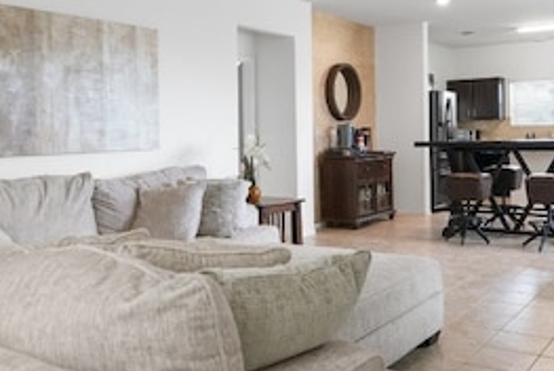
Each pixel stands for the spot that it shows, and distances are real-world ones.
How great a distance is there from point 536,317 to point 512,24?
5.38 m

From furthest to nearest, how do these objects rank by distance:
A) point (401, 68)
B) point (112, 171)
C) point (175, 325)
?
point (401, 68) > point (112, 171) > point (175, 325)

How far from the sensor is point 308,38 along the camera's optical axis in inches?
261

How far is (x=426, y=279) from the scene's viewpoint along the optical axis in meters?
3.16

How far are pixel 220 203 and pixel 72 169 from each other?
1.02 metres

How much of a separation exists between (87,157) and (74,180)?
1.29 ft

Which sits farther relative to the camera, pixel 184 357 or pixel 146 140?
pixel 146 140

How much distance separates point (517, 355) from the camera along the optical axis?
317 cm

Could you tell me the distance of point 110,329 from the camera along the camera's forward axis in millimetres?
1100

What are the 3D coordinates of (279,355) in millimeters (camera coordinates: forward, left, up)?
(1413, -9, -370)

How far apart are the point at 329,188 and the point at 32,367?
6.12 metres

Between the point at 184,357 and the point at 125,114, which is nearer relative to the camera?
the point at 184,357

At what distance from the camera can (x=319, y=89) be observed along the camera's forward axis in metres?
7.10

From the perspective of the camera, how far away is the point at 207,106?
5.34 m

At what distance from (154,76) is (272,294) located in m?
3.69

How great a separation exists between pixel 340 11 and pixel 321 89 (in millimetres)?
946

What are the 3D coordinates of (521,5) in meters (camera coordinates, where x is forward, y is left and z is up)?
(6.68, -2.78, 2.05)

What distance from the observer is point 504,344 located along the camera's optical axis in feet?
10.9

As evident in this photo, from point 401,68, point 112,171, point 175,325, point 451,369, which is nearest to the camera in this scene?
point 175,325

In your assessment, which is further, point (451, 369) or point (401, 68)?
point (401, 68)

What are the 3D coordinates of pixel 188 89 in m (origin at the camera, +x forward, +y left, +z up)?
(5.13, 0.72, 0.81)

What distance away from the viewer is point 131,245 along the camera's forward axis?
1576 mm

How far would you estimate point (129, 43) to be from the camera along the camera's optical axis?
454 centimetres
